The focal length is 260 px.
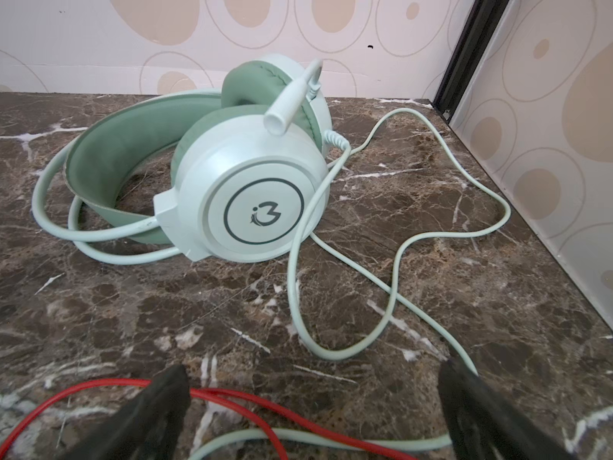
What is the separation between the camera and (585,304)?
195mm

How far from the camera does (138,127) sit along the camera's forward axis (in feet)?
0.794

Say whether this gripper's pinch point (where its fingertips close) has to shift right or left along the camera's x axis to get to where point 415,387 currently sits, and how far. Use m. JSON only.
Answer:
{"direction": "right", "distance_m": 0.064}

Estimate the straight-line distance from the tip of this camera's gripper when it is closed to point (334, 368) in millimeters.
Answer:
75

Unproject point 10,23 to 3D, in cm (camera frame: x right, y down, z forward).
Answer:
(-35.6, -23.3, 32.1)

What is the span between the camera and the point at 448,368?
0.286 ft

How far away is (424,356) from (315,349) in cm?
7.3

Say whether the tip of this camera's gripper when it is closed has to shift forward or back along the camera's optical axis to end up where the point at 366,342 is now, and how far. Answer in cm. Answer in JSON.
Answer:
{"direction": "forward", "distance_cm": 6.5}

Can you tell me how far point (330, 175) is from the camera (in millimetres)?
147

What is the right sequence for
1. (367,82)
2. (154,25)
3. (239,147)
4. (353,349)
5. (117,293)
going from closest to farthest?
(239,147) < (353,349) < (117,293) < (154,25) < (367,82)

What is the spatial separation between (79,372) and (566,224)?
44.3 centimetres

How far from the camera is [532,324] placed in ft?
0.601

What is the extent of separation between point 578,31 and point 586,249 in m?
0.210

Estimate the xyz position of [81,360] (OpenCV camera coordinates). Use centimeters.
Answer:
(-13.3, 7.2, 15.9)

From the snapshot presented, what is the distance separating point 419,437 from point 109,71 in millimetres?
510

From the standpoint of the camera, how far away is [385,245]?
22.0cm

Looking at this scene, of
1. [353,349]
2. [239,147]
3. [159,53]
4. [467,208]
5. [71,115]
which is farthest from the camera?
[159,53]

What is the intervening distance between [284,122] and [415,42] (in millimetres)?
361

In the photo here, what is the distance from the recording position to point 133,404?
0.073m

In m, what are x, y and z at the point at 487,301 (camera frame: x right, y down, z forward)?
(0.139, 0.051, 0.193)

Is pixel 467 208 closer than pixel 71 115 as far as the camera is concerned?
Yes

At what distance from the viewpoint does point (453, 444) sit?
0.085 metres

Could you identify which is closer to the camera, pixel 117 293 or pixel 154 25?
pixel 117 293

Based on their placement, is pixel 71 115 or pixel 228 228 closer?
pixel 228 228

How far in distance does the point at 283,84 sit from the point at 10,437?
0.241m

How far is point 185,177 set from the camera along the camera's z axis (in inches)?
5.58

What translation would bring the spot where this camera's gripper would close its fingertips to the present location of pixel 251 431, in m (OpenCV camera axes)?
(-0.031, 0.050, 0.043)
